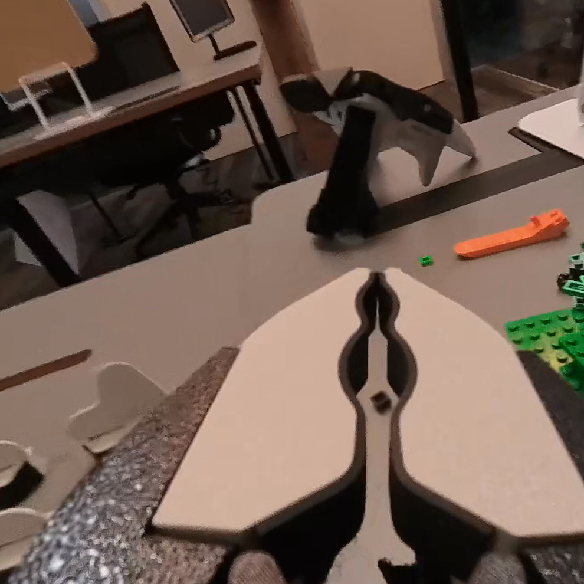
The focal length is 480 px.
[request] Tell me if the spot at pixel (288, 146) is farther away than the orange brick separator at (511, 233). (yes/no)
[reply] yes
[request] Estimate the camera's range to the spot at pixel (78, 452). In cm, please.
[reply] 33.7
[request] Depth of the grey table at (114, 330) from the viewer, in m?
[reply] 0.468
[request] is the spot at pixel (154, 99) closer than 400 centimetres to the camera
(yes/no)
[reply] yes
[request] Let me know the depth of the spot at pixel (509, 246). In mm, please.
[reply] 288
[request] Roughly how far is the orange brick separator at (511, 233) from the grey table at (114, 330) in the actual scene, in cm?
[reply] 35.5
